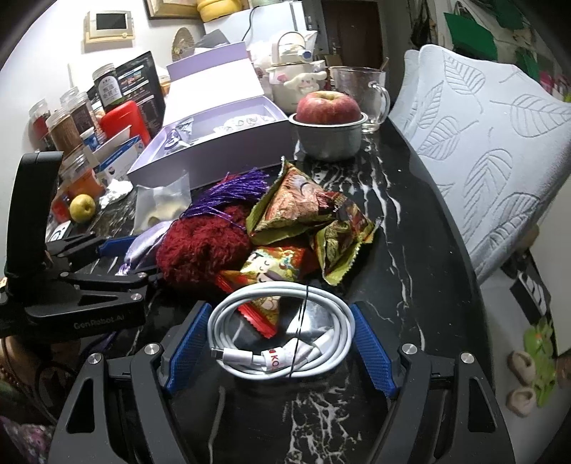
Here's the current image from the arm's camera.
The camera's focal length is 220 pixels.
the spot at pixel (328, 164) depth (centimetres) ... 25.6
est. distance the spot at pixel (433, 219) to the spot at pixel (240, 261) (centimetres) ... 18.0
viewer distance to the spot at pixel (240, 261) (centimetres) ... 13.8
depth reading for the spot at pixel (183, 268) (centimetres) ... 13.0
the spot at pixel (215, 364) camera depth (centimetres) ... 12.4
range to the spot at pixel (204, 156) (centimetres) ... 24.1
the spot at pixel (433, 219) depth (centimetres) ... 17.4
sensor-to-spot at pixel (140, 220) distance (centimetres) ... 22.3
